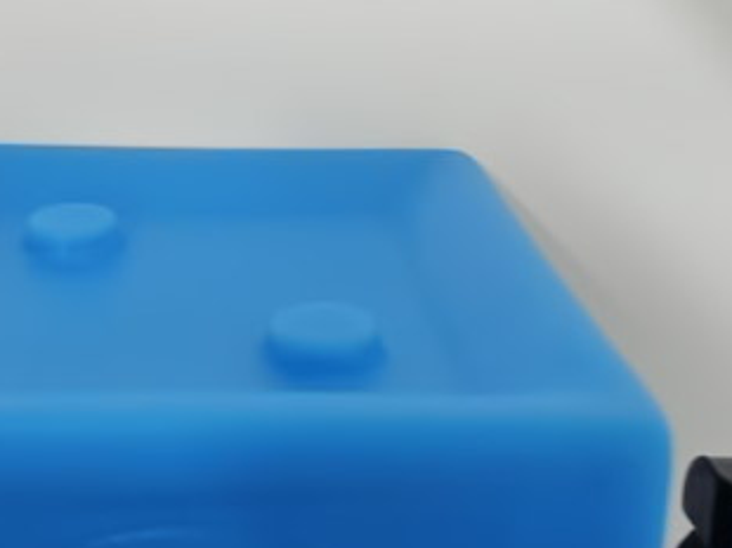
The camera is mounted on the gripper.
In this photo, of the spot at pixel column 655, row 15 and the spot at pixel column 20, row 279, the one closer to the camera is the spot at pixel column 20, row 279.
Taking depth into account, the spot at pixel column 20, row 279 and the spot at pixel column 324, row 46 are 3.7 centimeters apart.
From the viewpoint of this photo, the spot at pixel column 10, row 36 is 10.1 centimeters away.
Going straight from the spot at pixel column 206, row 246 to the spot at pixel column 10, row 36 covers 2.9 centimeters.
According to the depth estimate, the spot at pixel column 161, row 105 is 10.5 centimeters from the camera.
